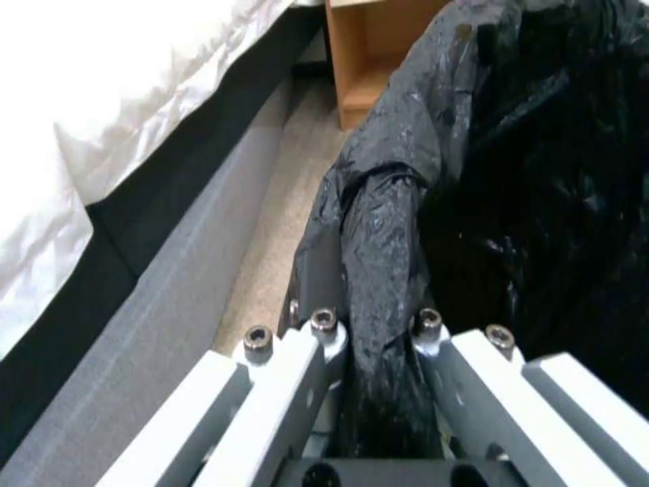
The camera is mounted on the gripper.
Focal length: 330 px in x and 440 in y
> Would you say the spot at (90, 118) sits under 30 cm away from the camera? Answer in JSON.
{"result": false}
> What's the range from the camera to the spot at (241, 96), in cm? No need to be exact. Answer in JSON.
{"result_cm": 71}
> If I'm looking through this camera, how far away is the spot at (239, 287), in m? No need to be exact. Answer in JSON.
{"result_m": 0.73}
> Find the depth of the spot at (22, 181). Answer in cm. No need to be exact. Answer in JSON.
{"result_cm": 30}
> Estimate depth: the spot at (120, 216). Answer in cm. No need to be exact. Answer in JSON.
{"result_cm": 47}
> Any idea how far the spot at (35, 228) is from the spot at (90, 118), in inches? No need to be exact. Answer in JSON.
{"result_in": 4}
